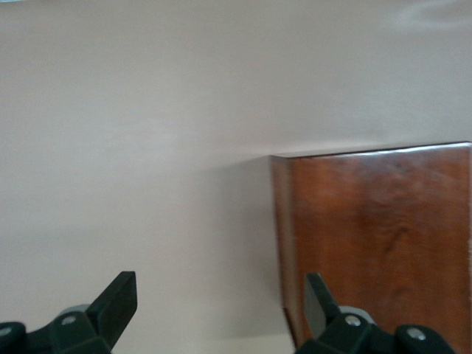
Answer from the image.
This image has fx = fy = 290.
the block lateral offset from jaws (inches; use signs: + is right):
8.1
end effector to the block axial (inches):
9.5
